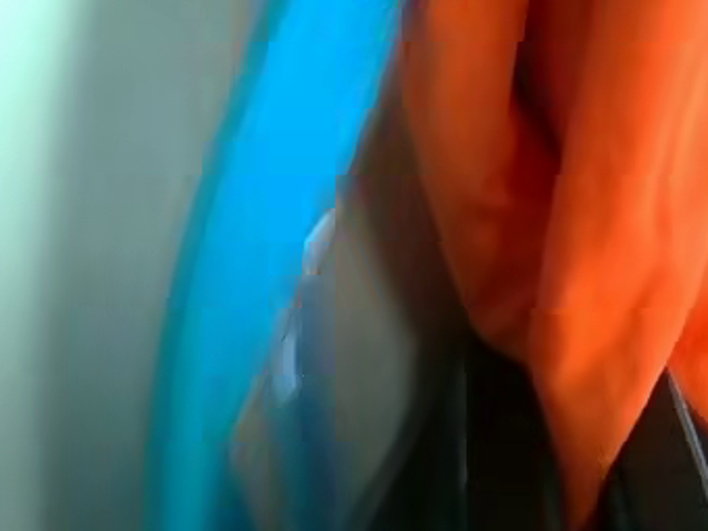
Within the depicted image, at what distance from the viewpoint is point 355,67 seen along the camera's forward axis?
0.239ft

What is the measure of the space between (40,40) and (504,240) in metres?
0.042

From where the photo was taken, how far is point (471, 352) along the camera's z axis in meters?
0.069

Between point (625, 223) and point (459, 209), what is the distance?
16 millimetres

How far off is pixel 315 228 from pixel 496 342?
1.9 cm

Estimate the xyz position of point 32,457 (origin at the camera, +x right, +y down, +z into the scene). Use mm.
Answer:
(-25, 15, 69)

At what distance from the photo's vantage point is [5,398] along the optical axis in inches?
2.68

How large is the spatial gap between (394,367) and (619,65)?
0.119ft

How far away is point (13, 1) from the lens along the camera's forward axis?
0.070 meters

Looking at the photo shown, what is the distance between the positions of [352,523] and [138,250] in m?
0.033

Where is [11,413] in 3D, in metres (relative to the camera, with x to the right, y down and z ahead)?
(-0.027, 0.012, 0.068)

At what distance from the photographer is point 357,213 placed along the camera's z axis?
0.078 m

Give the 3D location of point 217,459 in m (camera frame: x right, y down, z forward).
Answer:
(-0.012, 0.017, 0.073)

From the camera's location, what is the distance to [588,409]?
2.48 inches

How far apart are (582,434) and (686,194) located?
2.1 centimetres

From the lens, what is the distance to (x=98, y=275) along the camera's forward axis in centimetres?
7.1

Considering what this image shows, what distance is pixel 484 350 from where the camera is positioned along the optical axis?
0.229 feet

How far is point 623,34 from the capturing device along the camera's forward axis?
0.063 m
